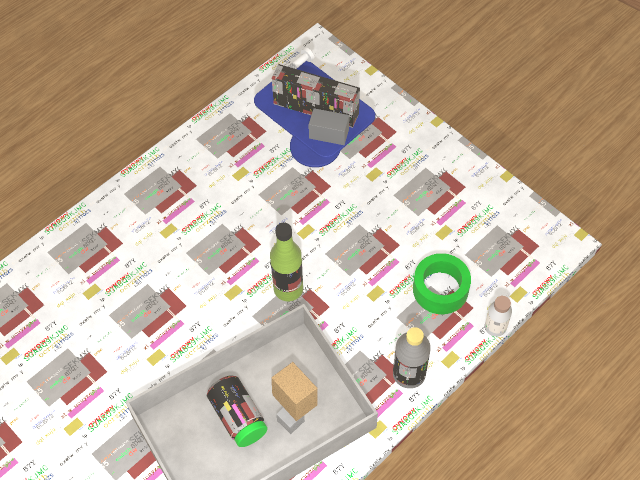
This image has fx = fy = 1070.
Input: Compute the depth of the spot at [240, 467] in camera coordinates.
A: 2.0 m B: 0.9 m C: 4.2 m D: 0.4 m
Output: A
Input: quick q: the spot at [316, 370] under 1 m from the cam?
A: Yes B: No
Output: B
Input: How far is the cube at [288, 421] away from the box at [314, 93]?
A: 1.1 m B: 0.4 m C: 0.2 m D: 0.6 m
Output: D
